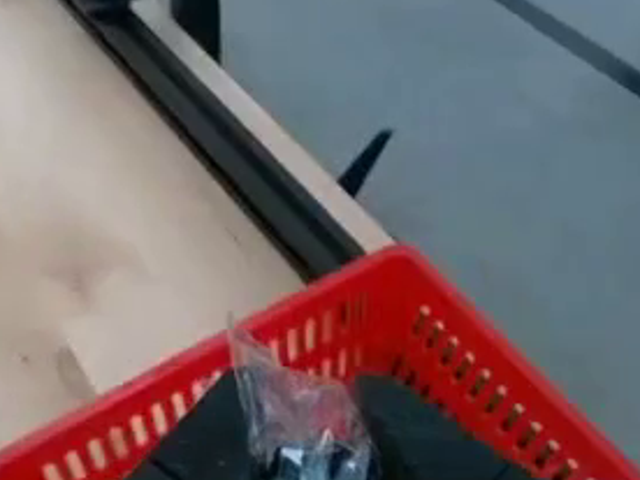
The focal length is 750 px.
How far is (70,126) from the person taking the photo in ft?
1.192

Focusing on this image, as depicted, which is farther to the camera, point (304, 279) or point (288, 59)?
point (288, 59)

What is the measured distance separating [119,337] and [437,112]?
1.557 meters

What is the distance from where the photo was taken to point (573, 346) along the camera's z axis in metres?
1.362

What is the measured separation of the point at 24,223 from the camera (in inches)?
12.64

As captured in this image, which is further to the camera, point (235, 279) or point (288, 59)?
point (288, 59)

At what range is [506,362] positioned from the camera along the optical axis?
23.1 cm

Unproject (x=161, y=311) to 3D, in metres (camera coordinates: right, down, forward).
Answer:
(-0.064, 0.029, 0.297)

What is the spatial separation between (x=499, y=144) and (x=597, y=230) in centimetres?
28.9

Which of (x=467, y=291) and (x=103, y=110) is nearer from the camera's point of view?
(x=103, y=110)

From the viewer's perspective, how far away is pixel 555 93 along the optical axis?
6.077 feet

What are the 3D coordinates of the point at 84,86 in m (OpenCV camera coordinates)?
(-0.122, -0.079, 0.384)

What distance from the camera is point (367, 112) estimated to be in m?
1.755

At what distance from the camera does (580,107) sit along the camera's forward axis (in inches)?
71.56

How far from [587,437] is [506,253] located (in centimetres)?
131.1

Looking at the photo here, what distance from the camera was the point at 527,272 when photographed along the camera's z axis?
146.9 cm

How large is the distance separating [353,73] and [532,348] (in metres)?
0.822
